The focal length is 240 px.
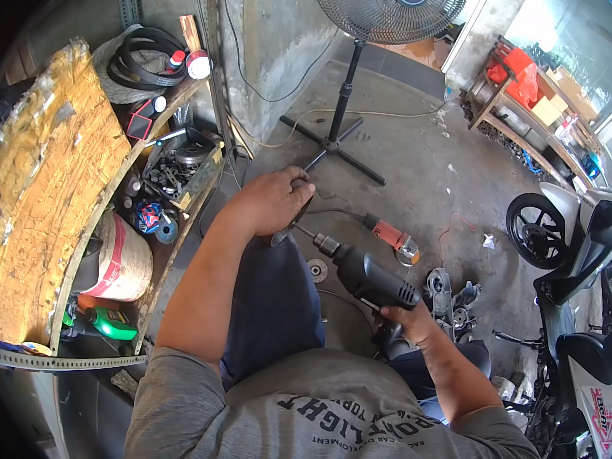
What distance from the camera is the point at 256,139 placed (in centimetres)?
94.6

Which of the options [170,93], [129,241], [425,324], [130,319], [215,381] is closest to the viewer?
[215,381]

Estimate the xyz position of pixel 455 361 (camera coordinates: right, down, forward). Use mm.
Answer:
(258, 236, 305)

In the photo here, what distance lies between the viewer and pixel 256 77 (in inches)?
27.65

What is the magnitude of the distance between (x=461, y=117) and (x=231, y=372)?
2042 millimetres

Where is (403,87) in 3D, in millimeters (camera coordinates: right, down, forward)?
(687, -1055, 1391)

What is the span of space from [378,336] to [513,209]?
1052 mm

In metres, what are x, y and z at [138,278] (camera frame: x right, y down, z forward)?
(-0.553, 0.155, 0.618)

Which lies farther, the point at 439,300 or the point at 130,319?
the point at 439,300

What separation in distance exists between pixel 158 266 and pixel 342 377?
724 millimetres

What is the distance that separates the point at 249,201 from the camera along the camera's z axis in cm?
28.4

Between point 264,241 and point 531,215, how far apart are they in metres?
1.742

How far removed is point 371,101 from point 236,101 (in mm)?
900

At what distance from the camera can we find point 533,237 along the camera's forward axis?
2.475 ft

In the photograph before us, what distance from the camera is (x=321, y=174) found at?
101.0cm

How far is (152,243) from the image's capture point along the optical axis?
0.743 m

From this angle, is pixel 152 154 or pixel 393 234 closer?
pixel 152 154

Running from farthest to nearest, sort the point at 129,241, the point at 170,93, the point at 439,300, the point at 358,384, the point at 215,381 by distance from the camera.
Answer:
1. the point at 439,300
2. the point at 129,241
3. the point at 170,93
4. the point at 358,384
5. the point at 215,381

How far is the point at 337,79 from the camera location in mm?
1343

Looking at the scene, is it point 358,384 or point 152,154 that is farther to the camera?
point 152,154

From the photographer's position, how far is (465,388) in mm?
264

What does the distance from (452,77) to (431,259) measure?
173.6cm

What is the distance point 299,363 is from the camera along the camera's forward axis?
0.344 metres
